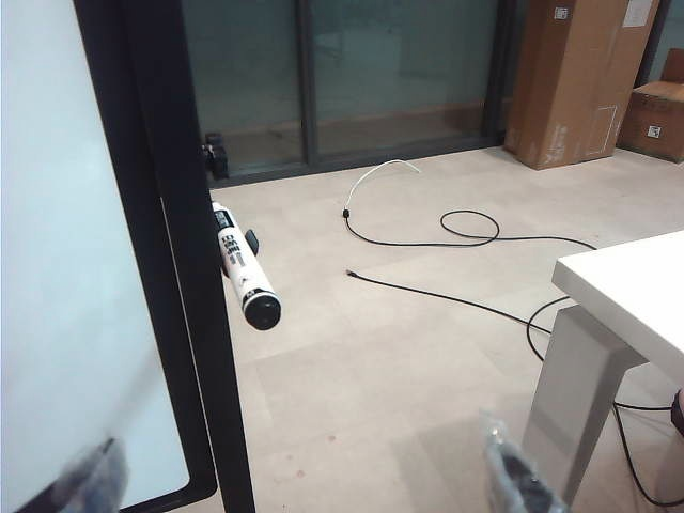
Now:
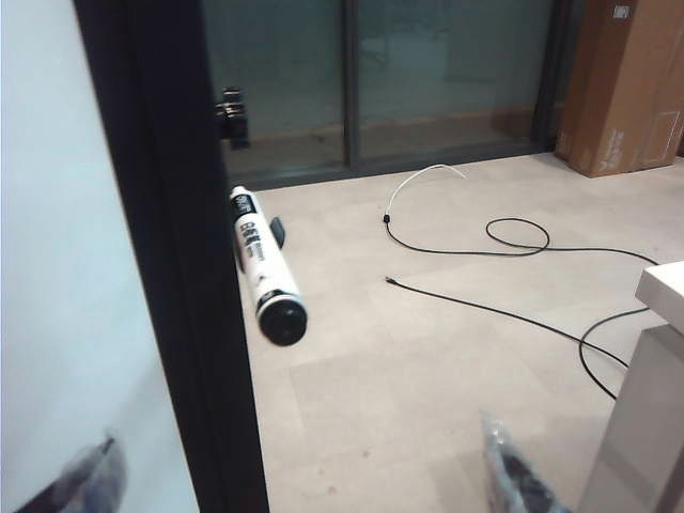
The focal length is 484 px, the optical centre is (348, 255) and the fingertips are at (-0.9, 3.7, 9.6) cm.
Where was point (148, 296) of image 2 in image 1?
[147, 297]
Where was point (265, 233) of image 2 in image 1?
[242, 243]
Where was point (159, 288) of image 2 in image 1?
[157, 290]
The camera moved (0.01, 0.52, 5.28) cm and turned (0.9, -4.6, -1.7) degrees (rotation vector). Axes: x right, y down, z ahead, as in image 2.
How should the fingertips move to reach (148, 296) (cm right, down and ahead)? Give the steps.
In image 1: (147, 297)
Lens distortion: small
Corrected for the turn = (147, 297) rotated by (-0.9, 4.6, 1.7) degrees = (190, 298)
Shift in x = 190 - 148 = 42 px
Pixels from centre = 190 - 348 = -158 px
Depth = (focal length * move right - pixels from centre * move ahead) / shift = (484 * 0.01 - (-158) * 5.28) / 42 = (4.84 - (-834.24)) / 42 = 839.08 / 42 = 20.0 cm
Right of the camera = (x - centre x) * depth / focal length = (148 - 348) * 20.0 / 484 = -8.3 cm
Down from the camera = (y - centre y) * depth / focal length = (296 - 255) * 20.0 / 484 = 1.7 cm
Offset = (right, down, depth) - fingertips = (-8.3, 1.7, 20.0) - (-0.9, 3.7, 9.6) = (-7.4, -2.0, 10.4) cm
Would the fingertips close on that exact spot? no
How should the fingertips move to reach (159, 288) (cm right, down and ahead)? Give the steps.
In image 1: (157, 290)
Lens distortion: small
Corrected for the turn = (157, 290) rotated by (-0.9, 4.6, 1.7) degrees = (199, 292)
Shift in x = 199 - 159 = 40 px
Pixels from centre = 199 - 348 = -149 px
Depth = (focal length * move right - pixels from centre * move ahead) / shift = (484 * 0.01 - (-149) * 5.28) / 40 = (4.84 - (-786.72)) / 40 = 791.56 / 40 = 19.8 cm
Right of the camera = (x - centre x) * depth / focal length = (159 - 348) * 19.8 / 484 = -7.7 cm
Down from the camera = (y - centre y) * depth / focal length = (288 - 255) * 19.8 / 484 = 1.3 cm
Offset = (right, down, depth) - fingertips = (-7.7, 1.3, 19.8) - (-0.9, 3.7, 9.6) = (-6.8, -2.4, 10.2) cm
Would the fingertips close on that exact spot? no
